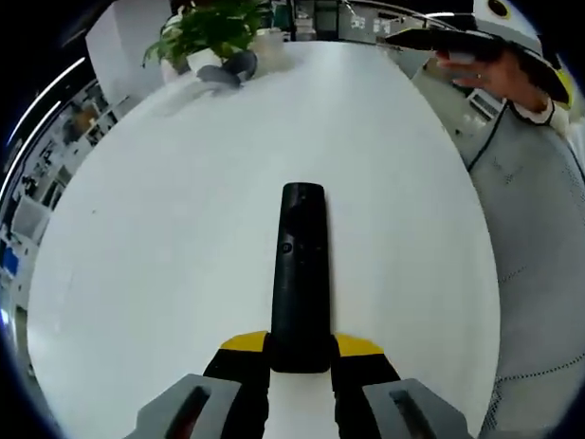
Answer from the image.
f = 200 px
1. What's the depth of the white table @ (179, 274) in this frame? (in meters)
0.162
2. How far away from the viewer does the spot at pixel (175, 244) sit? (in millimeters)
180
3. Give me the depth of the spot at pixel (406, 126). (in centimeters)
26.0
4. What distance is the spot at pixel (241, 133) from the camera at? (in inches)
10.8
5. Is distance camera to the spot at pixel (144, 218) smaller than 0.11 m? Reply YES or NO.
NO
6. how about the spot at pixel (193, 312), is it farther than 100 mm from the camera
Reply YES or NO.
YES
